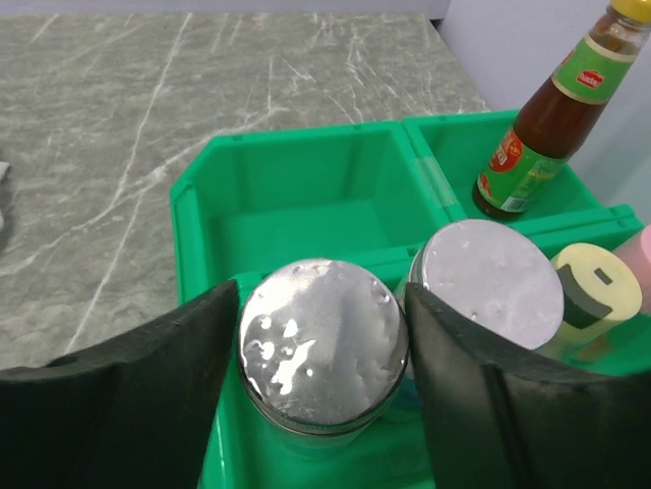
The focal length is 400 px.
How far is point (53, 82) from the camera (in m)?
0.400
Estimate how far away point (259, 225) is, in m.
0.332
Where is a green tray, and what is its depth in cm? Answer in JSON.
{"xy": [305, 219], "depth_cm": 34.1}
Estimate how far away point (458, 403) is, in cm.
8.6
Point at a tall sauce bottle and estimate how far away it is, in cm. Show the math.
Pixel: (539, 127)
Endpoints: (541, 85), (592, 127)
Apparent size = √((592 - 541)² + (127 - 85)²) = 66 px
Actual size ≈ 4.7 cm
Distance from the camera = focal length · actual size / apparent size = 400 · 4.7 / 66 = 28.5 cm
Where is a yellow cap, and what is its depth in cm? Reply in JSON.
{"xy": [600, 292], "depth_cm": 20.5}
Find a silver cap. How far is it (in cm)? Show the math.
Pixel: (323, 341)
Endpoints: (323, 259), (323, 437)
Apparent size = 437 - 259 = 178 px
Actual size ≈ 5.4 cm
Distance from the camera = focal length · actual size / apparent size = 400 · 5.4 / 178 = 12.1 cm
